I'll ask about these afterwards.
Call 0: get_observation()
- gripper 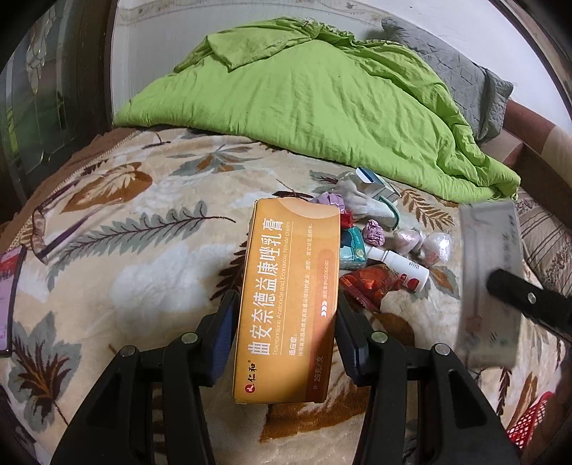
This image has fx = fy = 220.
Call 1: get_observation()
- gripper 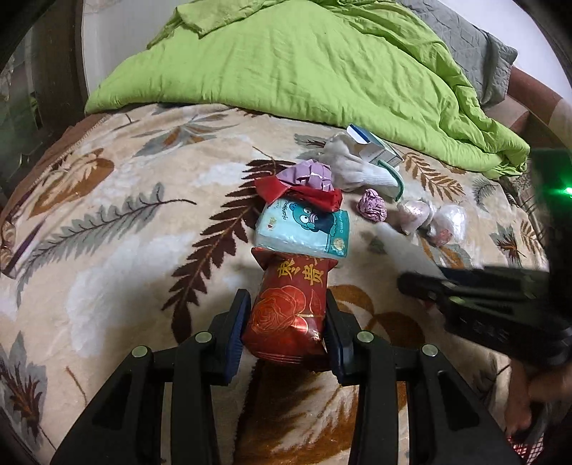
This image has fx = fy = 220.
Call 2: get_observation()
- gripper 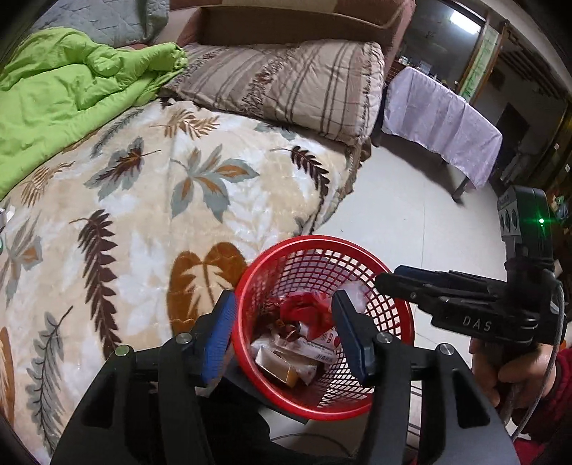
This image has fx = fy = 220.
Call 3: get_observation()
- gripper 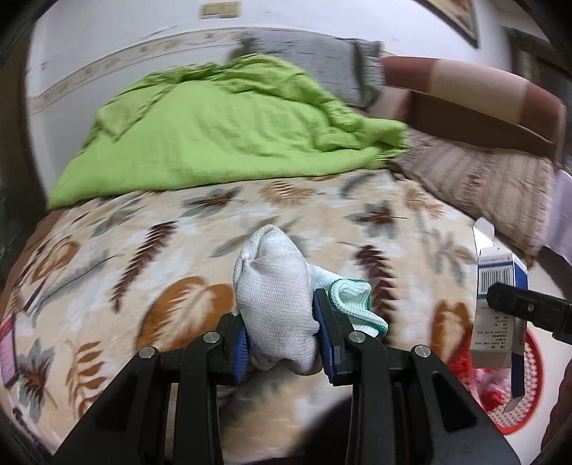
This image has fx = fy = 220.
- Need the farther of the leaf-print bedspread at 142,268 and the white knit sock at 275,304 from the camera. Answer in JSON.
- {"estimate": "leaf-print bedspread"}
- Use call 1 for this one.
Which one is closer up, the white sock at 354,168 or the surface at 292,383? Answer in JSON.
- {"estimate": "surface at 292,383"}
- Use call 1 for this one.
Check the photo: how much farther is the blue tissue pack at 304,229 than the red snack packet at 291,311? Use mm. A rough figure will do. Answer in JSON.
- {"estimate_mm": 83}
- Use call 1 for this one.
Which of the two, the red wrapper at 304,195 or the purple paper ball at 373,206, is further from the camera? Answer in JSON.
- {"estimate": "purple paper ball"}
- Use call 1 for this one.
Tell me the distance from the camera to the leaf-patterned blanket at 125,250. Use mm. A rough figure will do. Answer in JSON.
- {"estimate_mm": 151}
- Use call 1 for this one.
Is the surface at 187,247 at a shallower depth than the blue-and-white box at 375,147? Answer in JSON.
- {"estimate": true}
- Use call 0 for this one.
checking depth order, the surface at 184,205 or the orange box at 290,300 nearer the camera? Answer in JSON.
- {"estimate": "orange box at 290,300"}
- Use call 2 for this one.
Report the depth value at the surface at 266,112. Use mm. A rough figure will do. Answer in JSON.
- {"estimate_mm": 431}
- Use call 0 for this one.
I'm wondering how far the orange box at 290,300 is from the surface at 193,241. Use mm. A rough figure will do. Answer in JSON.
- {"estimate_mm": 156}
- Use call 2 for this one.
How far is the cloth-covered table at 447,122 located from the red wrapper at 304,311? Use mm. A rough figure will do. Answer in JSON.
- {"estimate_mm": 1729}
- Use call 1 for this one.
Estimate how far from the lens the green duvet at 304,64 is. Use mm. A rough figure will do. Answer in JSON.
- {"estimate_mm": 340}
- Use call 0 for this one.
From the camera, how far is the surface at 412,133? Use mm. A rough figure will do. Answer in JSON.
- {"estimate_mm": 504}
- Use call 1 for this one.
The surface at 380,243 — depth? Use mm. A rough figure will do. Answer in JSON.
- {"estimate_mm": 204}
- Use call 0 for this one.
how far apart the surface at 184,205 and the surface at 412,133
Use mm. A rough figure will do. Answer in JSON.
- {"estimate_mm": 612}
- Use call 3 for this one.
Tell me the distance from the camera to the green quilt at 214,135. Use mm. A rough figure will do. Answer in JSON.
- {"estimate_mm": 581}
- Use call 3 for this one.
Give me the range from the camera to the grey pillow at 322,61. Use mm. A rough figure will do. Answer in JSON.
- {"estimate_mm": 699}
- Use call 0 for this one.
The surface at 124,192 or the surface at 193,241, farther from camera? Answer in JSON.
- {"estimate": "surface at 124,192"}
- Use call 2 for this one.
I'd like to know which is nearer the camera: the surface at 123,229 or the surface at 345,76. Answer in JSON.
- {"estimate": "surface at 123,229"}
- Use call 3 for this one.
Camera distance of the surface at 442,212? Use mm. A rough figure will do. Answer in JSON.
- {"estimate_mm": 468}
